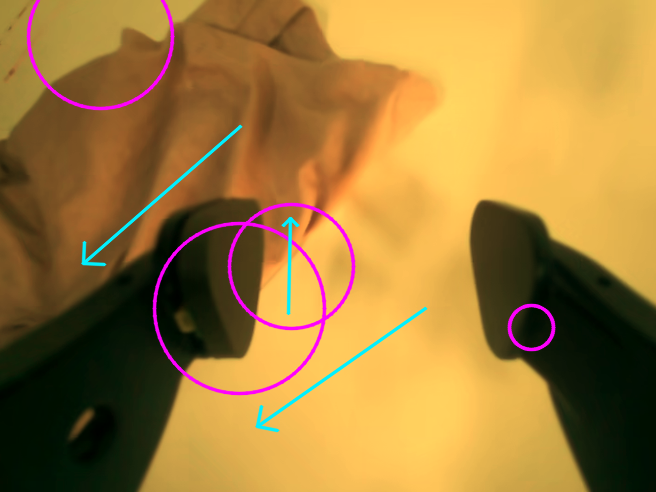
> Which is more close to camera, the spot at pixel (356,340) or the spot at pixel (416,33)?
the spot at pixel (356,340)
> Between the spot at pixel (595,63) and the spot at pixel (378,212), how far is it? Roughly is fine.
12 centimeters
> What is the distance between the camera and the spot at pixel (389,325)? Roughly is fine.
16 centimeters
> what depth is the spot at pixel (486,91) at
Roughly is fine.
18 centimeters
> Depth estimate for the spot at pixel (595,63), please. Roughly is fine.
16 centimeters
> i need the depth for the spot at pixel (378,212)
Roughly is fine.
18 centimeters
